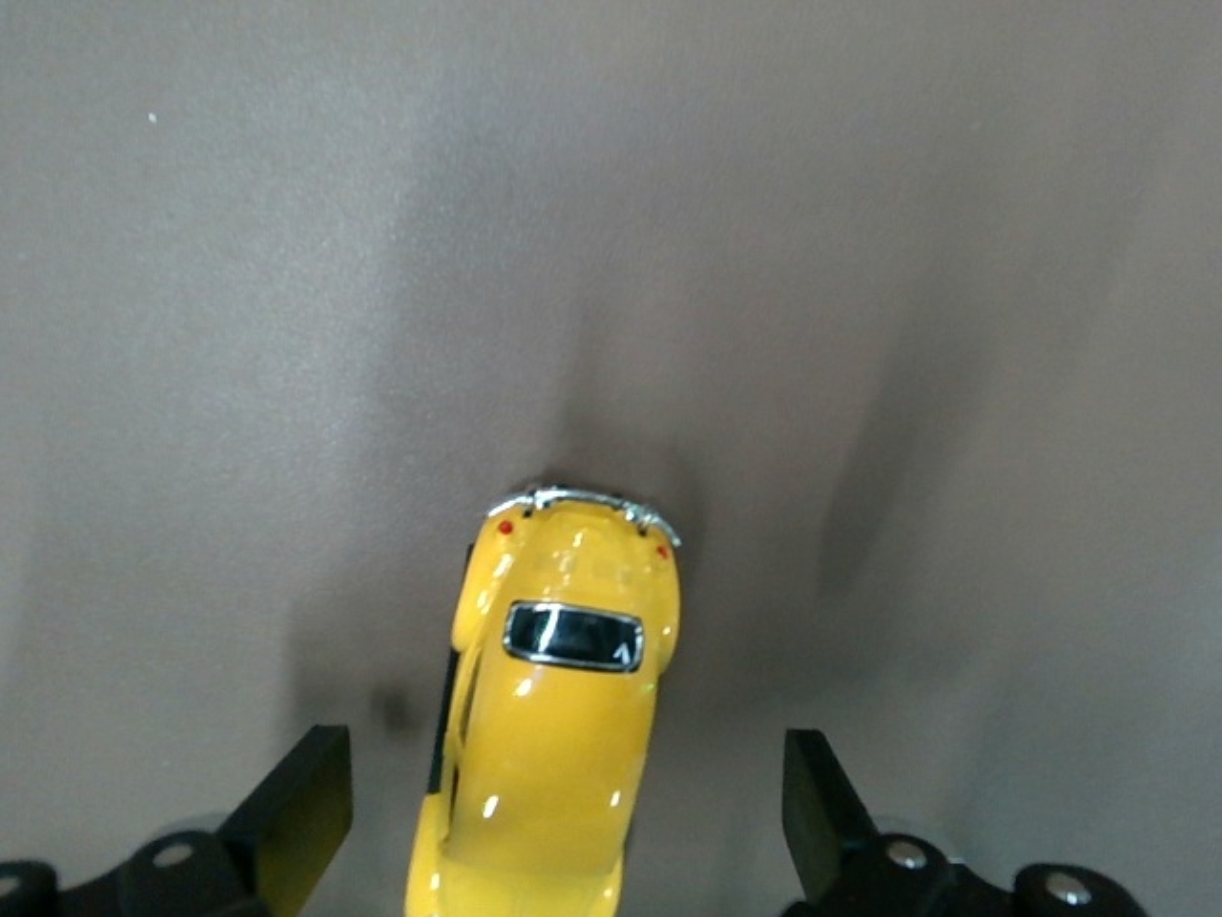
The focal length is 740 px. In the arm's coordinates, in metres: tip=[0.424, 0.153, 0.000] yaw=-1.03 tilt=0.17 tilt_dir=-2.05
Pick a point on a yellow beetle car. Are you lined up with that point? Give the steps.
Yellow beetle car: at (566, 619)
Going straight down, the gripper lands at: (570, 746)
Gap right in the picture ≈ 0.000 m
Gap up in the picture ≈ 0.037 m
Picture right, in the arm's axes = (cos(yaw), sin(yaw)) = (cos(-1.03), sin(-1.03)) = (0.515, -0.857)
Picture up, in the arm's axes = (-sin(yaw), cos(yaw)) = (0.857, 0.515)
Move = gap right * picture right + gap up * picture up = 0.000 * (0.515, -0.857) + 0.037 * (0.857, 0.515) = (0.032, 0.019) m
Target = tip + move = (0.424, 0.153) + (0.032, 0.019) = (0.456, 0.172) m
Length of the move = sqrt(0.032^2 + 0.019^2) = 0.037 m
Lined up (within 0.02 m)? 0.037 >= 0.02, so no
